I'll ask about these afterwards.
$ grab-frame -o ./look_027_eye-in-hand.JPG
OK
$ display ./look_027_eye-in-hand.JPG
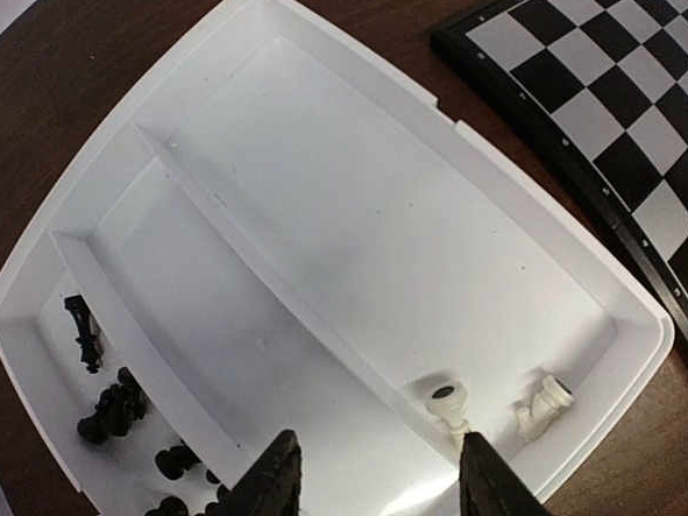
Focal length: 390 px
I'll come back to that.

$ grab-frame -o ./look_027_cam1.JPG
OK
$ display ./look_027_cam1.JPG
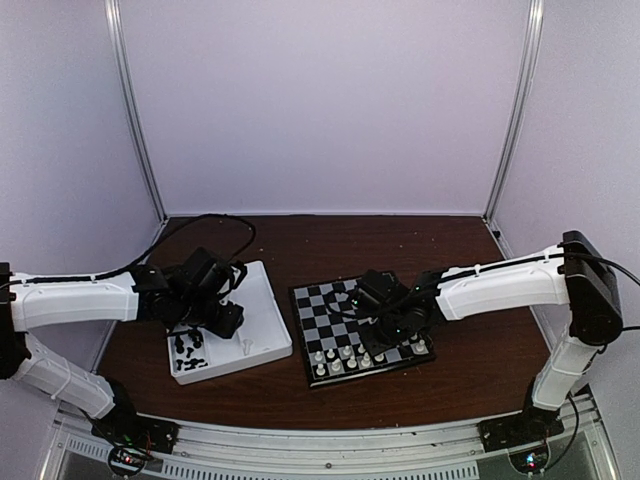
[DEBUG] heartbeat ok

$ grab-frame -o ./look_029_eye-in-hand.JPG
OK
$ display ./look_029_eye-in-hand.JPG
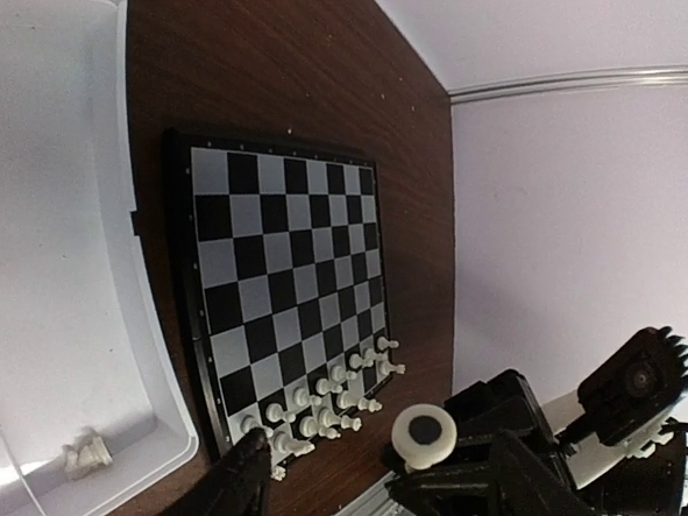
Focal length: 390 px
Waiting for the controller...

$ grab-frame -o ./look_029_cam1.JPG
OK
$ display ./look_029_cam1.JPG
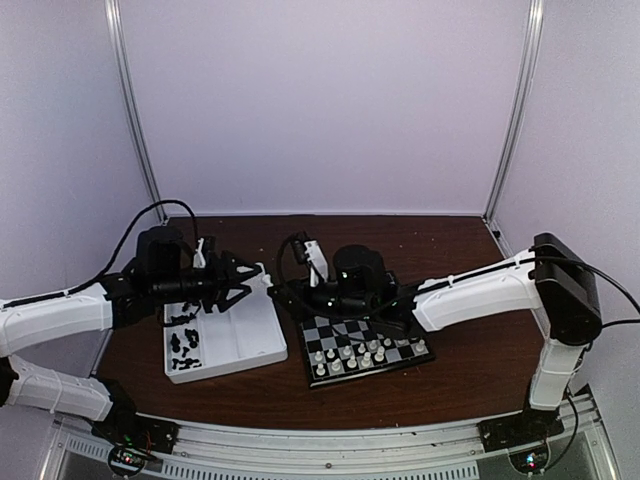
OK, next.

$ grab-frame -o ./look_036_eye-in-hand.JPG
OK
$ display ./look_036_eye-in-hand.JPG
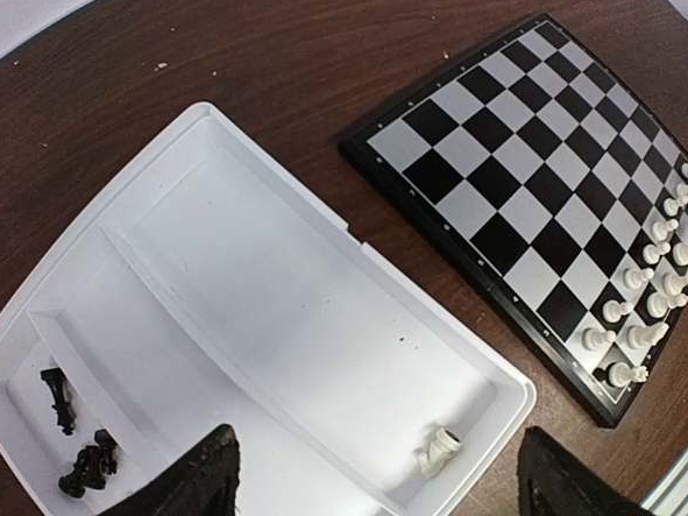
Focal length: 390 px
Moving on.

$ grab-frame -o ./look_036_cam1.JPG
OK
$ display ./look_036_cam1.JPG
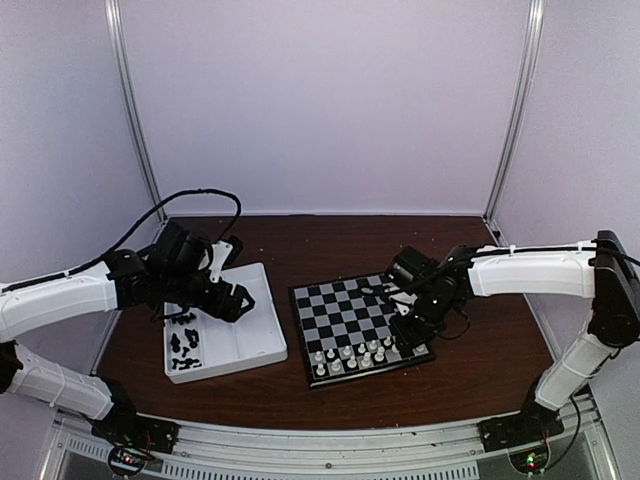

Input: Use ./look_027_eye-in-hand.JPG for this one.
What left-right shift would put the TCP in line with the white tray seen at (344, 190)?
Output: 0.7 inches left
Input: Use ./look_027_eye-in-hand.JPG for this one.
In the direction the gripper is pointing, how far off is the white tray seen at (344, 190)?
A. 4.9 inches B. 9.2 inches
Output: A
